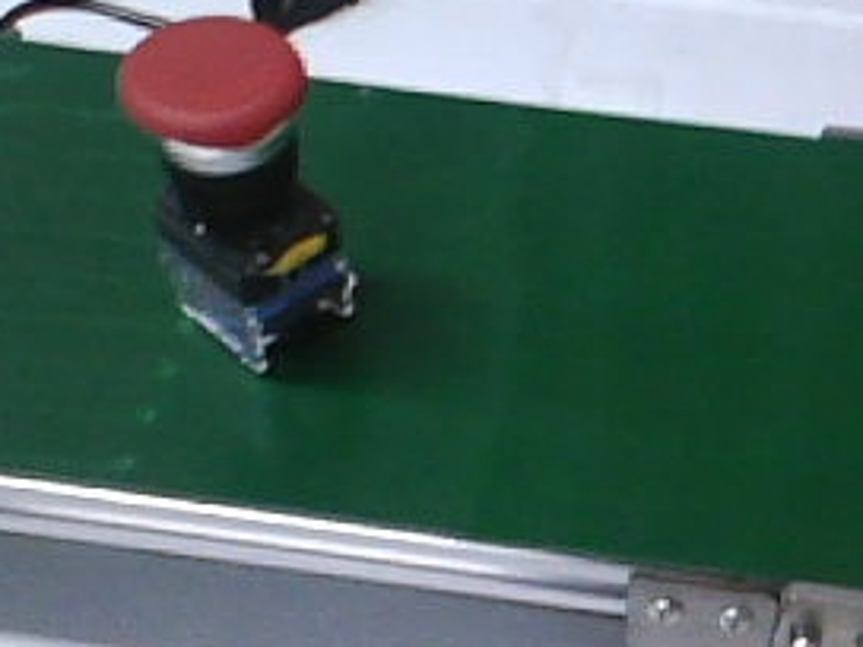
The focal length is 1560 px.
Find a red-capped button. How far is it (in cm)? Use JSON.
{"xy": [217, 80], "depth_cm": 32.0}
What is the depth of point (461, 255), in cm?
39.4
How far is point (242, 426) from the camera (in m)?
0.36
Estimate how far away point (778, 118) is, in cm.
53.5
